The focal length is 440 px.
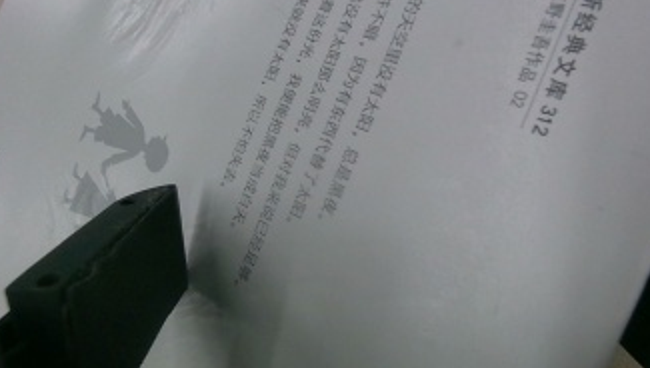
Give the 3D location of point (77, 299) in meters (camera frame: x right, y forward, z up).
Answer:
(-0.035, 0.061, -0.016)

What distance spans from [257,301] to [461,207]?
0.043 m

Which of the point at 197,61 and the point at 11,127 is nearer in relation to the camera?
the point at 197,61

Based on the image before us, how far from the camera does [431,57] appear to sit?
0.076 metres

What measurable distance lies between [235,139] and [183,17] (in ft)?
0.128

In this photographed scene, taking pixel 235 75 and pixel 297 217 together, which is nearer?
pixel 297 217

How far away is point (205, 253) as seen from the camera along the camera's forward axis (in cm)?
9.3

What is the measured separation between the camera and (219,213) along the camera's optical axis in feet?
0.302

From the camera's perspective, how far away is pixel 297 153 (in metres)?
0.096

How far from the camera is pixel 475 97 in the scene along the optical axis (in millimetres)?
76

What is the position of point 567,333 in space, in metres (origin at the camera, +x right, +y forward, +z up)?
(0.036, 0.064, -0.022)

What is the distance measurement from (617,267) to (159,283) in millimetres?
76

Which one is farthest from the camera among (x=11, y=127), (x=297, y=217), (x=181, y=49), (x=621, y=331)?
(x=11, y=127)

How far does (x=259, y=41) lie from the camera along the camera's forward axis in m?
0.107

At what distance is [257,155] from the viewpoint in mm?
91

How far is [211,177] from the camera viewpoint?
3.72 inches

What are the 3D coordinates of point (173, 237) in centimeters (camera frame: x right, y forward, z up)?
(-3.0, 8.7, -1.1)

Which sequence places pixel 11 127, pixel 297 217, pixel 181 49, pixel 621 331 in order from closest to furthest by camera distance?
1. pixel 621 331
2. pixel 297 217
3. pixel 181 49
4. pixel 11 127

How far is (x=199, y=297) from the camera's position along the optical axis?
93 millimetres

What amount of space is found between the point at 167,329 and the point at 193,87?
2.17 inches

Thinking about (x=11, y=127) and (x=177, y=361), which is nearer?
(x=177, y=361)

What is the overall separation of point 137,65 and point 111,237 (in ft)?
0.199
